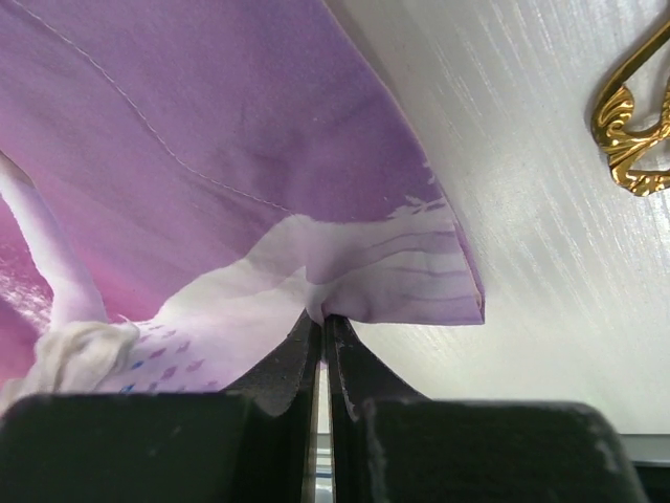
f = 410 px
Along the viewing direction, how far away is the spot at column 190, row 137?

about 0.095 meters

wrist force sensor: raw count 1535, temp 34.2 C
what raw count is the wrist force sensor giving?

The wrist force sensor's raw count is 1535.

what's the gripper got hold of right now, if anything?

It's pinching the edge of a purple and white piece of fabric.

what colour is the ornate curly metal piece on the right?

It's gold.

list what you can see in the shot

patterned cloth, ornate metal piece, pale surface, black gripper fingers, whitish cord or fabric bit

